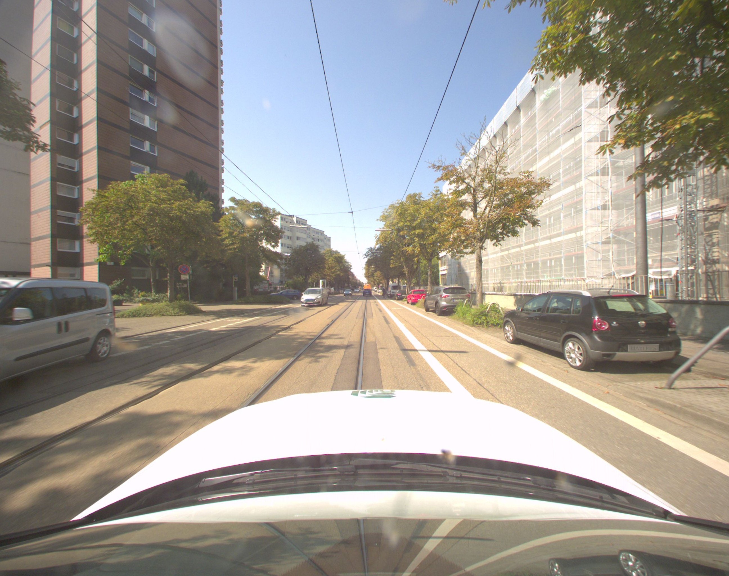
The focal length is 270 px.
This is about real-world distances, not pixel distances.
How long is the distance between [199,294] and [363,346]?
27400 mm

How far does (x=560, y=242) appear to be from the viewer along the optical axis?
25278 millimetres

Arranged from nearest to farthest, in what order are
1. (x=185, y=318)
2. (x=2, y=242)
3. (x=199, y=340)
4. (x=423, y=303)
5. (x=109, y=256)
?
(x=199, y=340) < (x=185, y=318) < (x=423, y=303) < (x=109, y=256) < (x=2, y=242)

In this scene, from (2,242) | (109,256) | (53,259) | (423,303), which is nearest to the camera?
(423,303)

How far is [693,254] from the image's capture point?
36.1 feet

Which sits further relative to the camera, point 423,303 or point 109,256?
point 109,256

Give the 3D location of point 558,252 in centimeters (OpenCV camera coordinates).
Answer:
(1603, -281, 2308)

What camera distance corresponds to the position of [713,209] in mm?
10371

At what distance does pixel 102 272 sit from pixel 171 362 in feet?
99.0

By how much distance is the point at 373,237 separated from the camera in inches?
1187

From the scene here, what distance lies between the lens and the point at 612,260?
14.6 metres

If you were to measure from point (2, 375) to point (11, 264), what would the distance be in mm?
46251

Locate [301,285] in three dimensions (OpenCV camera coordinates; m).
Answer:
(-16.12, -0.18, 64.77)

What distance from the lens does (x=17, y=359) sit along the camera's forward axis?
401cm

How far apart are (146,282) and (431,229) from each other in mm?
30638

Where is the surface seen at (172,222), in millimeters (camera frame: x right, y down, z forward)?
(-10721, -3411, 14837)

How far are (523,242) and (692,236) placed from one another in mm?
17798

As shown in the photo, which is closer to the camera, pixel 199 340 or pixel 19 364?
pixel 19 364

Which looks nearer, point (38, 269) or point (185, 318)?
point (185, 318)

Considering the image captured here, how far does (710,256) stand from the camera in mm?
10571

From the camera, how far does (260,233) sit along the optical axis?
26.6 m

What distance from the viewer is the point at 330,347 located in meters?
6.95

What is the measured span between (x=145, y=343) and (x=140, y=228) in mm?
11775
